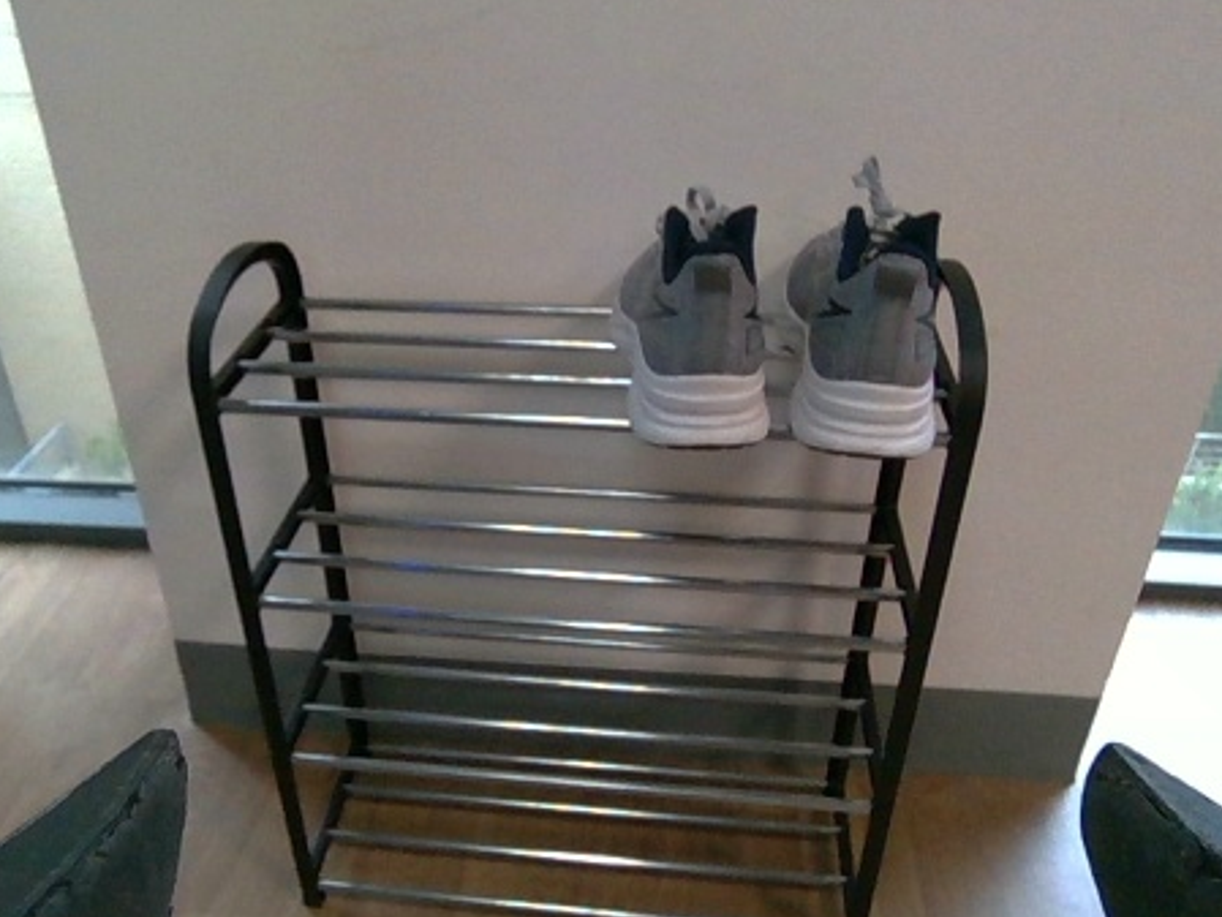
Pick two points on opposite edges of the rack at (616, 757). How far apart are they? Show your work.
Real span: about 49.4 cm
Edge pixels: (236, 592), (938, 611)
Span in the image = sqrt((938 - 236)^2 + (611 - 592)^2) = 702 px
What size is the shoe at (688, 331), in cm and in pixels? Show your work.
Real span: about 13.2 cm
Edge pixels: (681, 211), (695, 445)
Span in the image = sqrt((695 - 681)^2 + (445 - 211)^2) = 234 px
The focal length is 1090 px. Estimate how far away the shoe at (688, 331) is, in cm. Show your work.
Depth = focal length * real span / span in the image = 1090 * 13.2 / 234 = 61.5 cm
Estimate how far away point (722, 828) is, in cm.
98.9
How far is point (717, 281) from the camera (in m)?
0.582
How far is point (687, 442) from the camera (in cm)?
63.2
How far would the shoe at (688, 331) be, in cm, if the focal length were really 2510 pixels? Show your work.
Depth = focal length * real span / span in the image = 2510 * 13.2 / 234 = 141.6 cm
